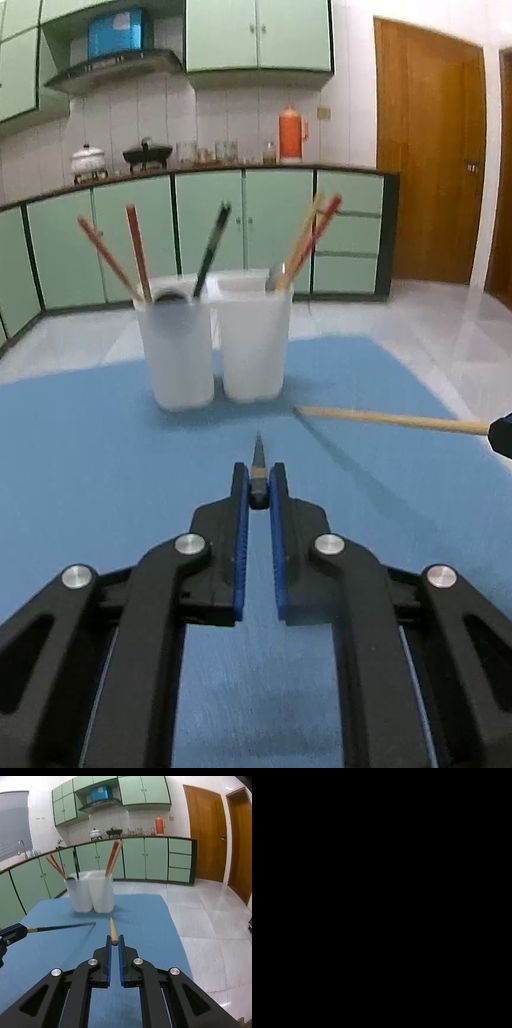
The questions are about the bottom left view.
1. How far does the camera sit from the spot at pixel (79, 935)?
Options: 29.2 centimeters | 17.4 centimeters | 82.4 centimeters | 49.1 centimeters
29.2 centimeters
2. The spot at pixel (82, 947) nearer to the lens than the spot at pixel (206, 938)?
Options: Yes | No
Yes
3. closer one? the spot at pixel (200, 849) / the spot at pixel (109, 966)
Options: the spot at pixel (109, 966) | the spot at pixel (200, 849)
the spot at pixel (109, 966)
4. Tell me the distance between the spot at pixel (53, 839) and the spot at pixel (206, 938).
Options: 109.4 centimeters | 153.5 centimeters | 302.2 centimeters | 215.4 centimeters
302.2 centimeters
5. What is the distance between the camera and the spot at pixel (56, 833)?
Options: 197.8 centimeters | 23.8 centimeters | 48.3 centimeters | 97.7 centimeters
197.8 centimeters
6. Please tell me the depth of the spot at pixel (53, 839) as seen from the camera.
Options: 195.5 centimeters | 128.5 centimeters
195.5 centimeters
